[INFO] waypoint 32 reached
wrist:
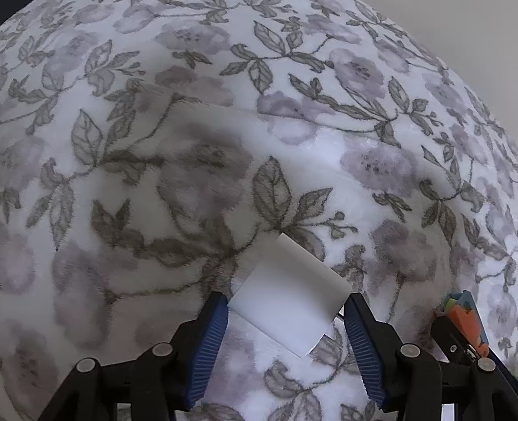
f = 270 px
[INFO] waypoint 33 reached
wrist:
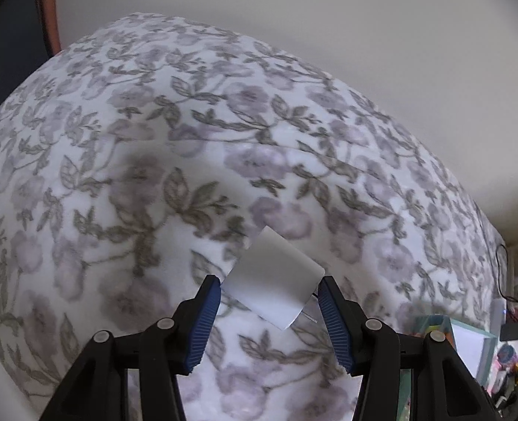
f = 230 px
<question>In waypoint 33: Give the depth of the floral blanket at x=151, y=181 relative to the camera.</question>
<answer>21.6 centimeters</answer>
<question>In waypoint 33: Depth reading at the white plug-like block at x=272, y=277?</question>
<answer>11.2 centimeters</answer>
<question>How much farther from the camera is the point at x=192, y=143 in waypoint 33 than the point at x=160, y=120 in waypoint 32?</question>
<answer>5.1 centimeters</answer>
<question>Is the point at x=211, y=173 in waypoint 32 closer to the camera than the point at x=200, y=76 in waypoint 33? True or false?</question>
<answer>True</answer>
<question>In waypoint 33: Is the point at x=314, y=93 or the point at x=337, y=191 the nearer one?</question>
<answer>The point at x=337, y=191</answer>
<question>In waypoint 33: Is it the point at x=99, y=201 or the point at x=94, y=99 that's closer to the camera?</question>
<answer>The point at x=99, y=201</answer>
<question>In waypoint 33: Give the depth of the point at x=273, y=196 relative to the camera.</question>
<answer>24.0 centimeters</answer>
